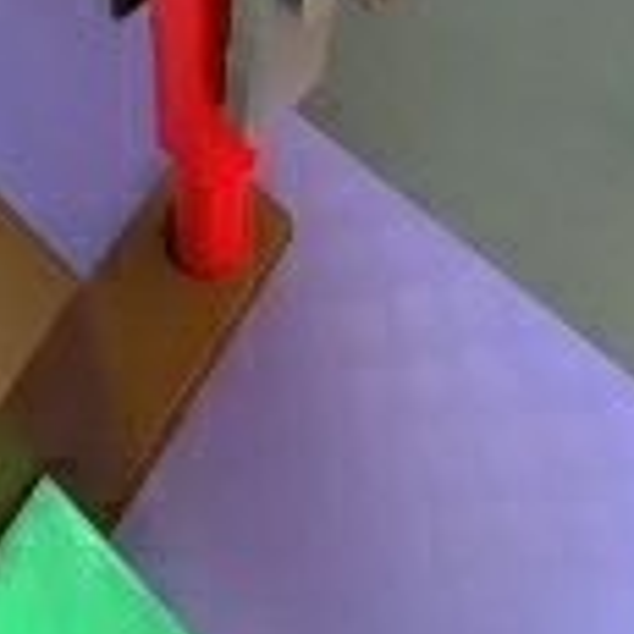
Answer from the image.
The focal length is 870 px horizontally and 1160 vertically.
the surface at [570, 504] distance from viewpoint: 7.8 inches
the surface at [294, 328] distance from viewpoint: 8.1 inches
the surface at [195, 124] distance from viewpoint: 6.1 inches
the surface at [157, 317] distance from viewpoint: 7.5 inches
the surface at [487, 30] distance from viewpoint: 12.1 inches
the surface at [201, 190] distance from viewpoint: 6.8 inches
